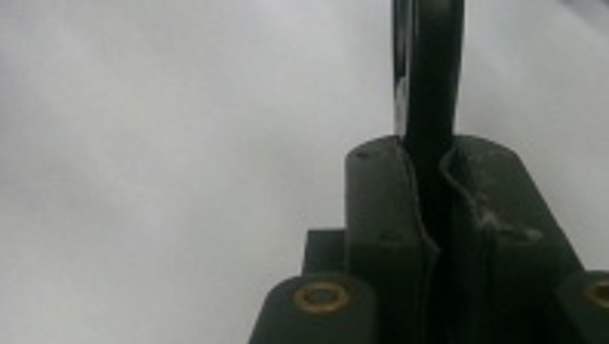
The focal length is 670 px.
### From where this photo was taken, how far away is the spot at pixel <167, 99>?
185 millimeters.

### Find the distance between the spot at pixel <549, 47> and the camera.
145 millimeters.

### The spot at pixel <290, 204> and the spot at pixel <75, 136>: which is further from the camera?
The spot at pixel <75, 136>.

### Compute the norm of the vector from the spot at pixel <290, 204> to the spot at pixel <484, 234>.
93 millimeters.

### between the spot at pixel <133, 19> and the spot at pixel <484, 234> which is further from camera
The spot at pixel <133, 19>.

